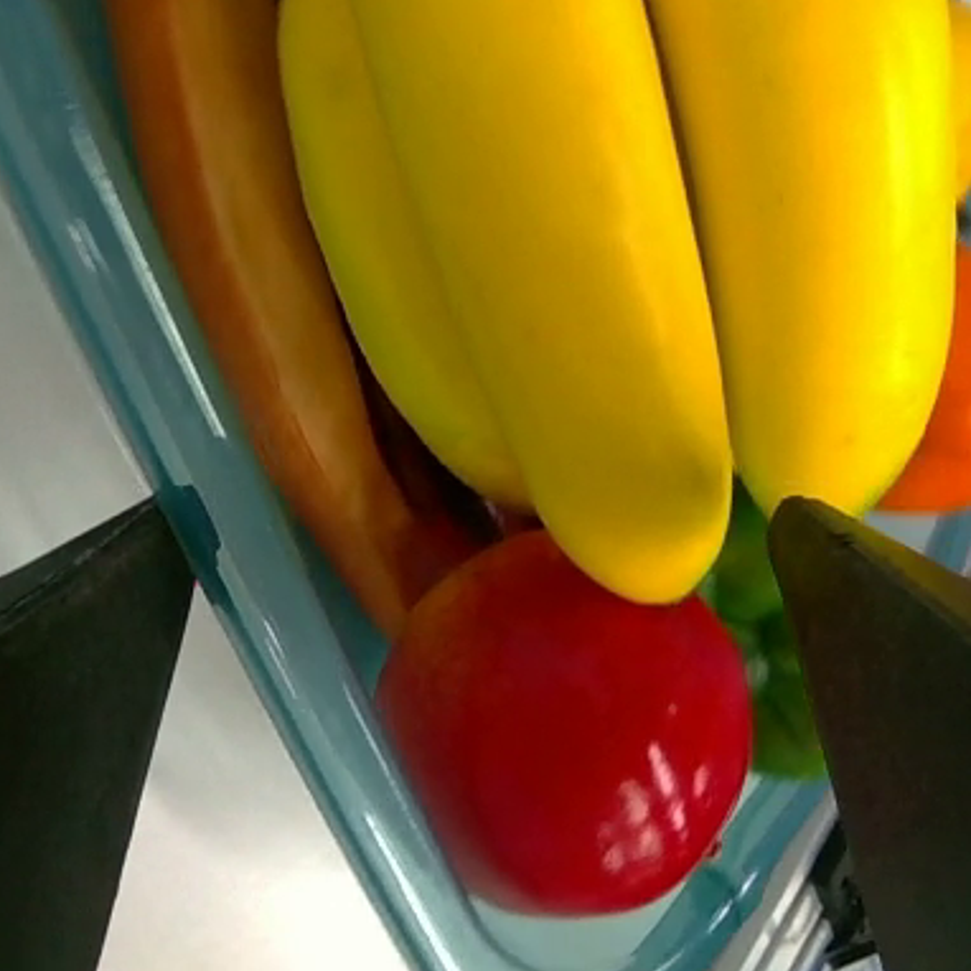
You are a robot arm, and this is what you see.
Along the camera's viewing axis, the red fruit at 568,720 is 0.16 m out.
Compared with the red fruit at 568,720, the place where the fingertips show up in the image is higher.
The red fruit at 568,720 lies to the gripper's right.
